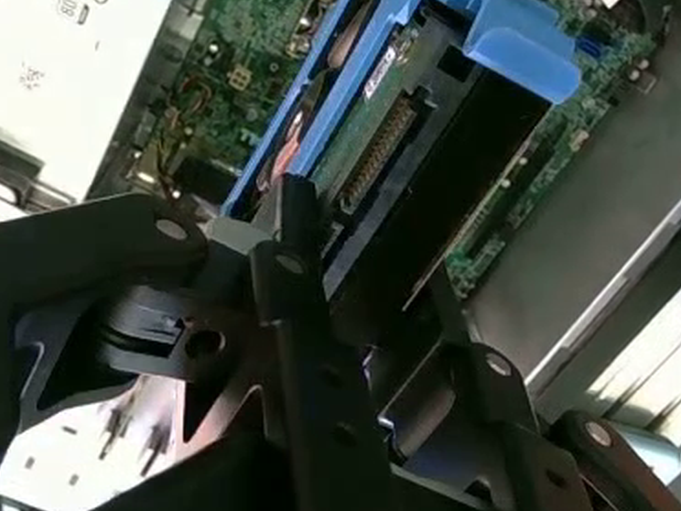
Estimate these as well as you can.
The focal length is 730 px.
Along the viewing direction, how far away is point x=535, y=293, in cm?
42 cm or so.
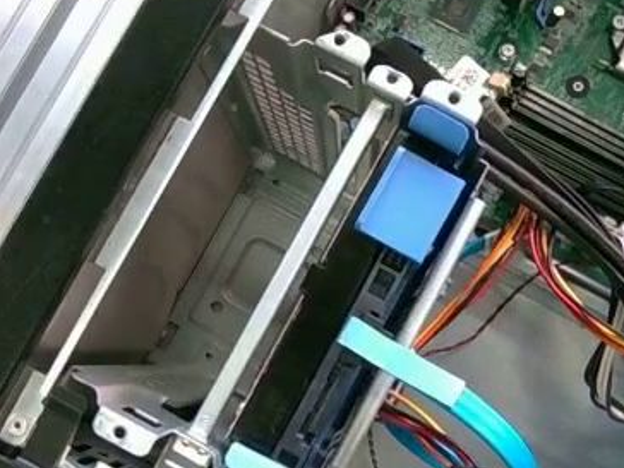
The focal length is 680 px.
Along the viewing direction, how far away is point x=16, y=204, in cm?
36 cm or so.
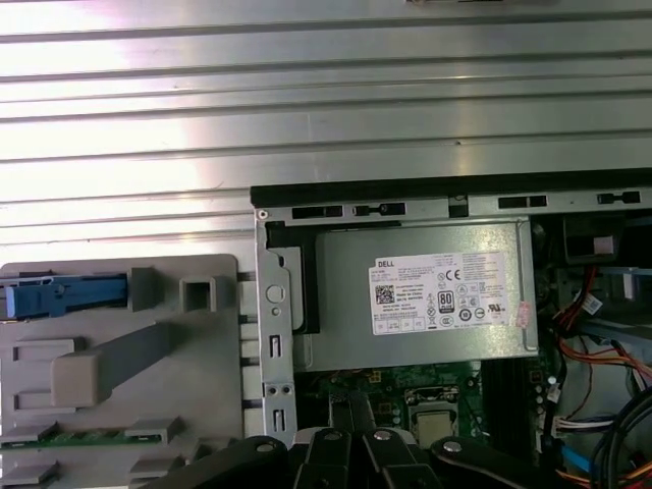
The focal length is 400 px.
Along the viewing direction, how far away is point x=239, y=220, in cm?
38 cm or so.
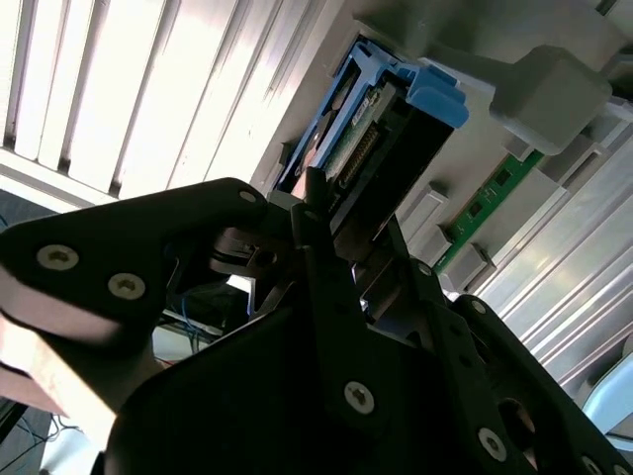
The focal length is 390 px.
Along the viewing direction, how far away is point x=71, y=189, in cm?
31 cm or so.
